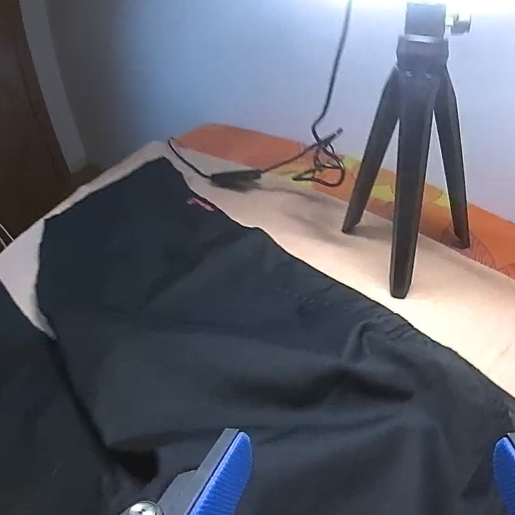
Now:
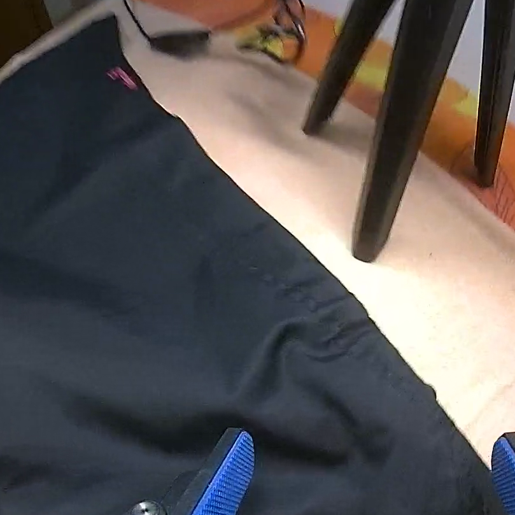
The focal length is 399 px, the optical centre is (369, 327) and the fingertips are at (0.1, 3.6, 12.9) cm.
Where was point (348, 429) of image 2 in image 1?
[412, 371]
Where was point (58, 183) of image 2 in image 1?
[170, 271]
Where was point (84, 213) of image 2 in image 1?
[202, 287]
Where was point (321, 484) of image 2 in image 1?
[400, 407]
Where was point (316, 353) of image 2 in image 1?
[384, 337]
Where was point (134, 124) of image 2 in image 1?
[222, 233]
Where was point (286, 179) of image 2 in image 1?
[339, 260]
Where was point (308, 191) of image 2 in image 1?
[355, 265]
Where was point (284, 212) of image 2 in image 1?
[343, 277]
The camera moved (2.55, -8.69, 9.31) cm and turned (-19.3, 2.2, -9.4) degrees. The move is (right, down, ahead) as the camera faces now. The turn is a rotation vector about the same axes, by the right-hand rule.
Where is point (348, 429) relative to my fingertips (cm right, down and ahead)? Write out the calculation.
Same point in image 1: (412, 371)
Lens distortion: small
Corrected for the turn = (412, 371) rotated by (19.3, -2.2, 9.4) degrees = (400, 241)
Shift in y = 241 - 429 = -188 px
Pixels from centre = 241 - 327 = -86 px
Depth = (focal length * move down - pixels from centre * move ahead) / shift = (399 * (-8.69) - (-86) * 9.31) / (-188) = (-3467.31 - (-800.66)) / (-188) = -2666.65 / (-188) = 14.2 cm
Right of the camera = (x - centre x) * depth / focal length = (348 - 369) * 14.2 / 399 = -0.7 cm
Down from the camera = (y - centre y) * depth / focal length = (429 - 327) * 14.2 / 399 = 3.6 cm
Offset = (right, down, depth) - fingertips = (-0.7, 3.6, 14.2) - (0.1, 3.6, 12.9) = (-0.8, 0.0, 1.3) cm
Between the fingers? maybe
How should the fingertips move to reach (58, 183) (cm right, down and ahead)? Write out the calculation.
Same point in image 1: (170, 271)
Lens distortion: too large to triangulate
Depth: about 17.2 cm
Right of the camera: about -18.5 cm
Down from the camera: about -8.6 cm
Offset = (right, down, depth) - fingertips = (-18.5, -8.6, 17.2) - (0.1, 3.6, 12.9) = (-18.6, -12.2, 4.3) cm
Between the fingers? no
